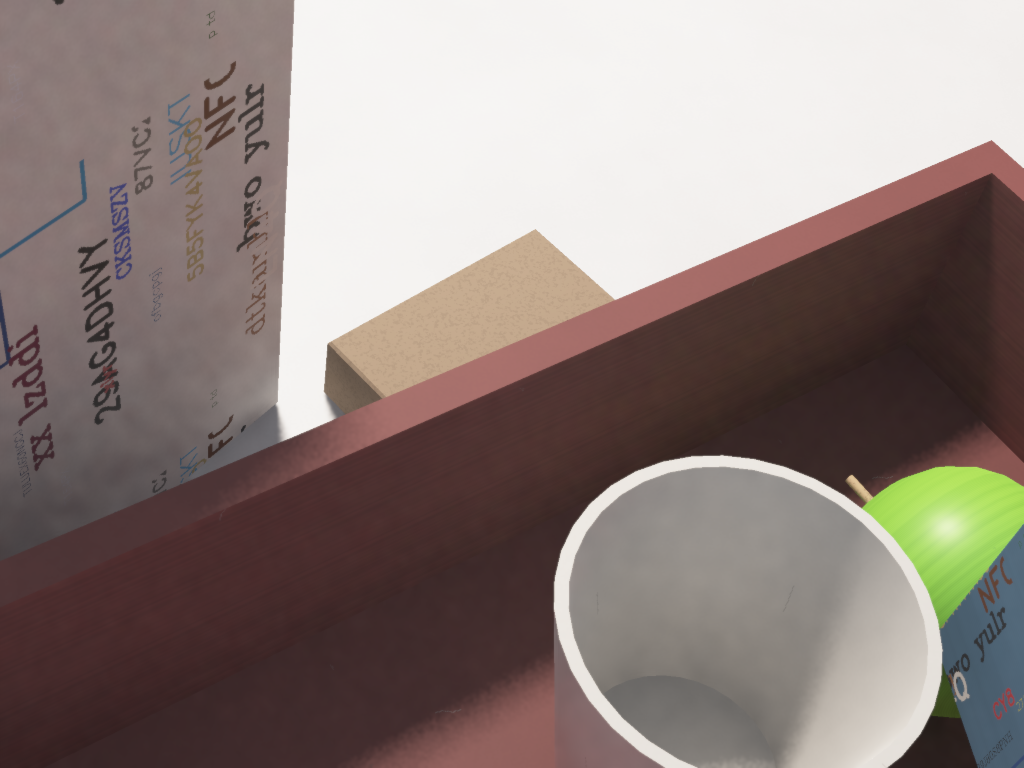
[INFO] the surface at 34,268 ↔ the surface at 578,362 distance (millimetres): 126
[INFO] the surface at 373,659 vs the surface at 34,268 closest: surface at 34,268
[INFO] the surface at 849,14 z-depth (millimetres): 601
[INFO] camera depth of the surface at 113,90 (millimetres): 307
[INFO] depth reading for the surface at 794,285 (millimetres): 415
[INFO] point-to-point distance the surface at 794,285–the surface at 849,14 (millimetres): 224
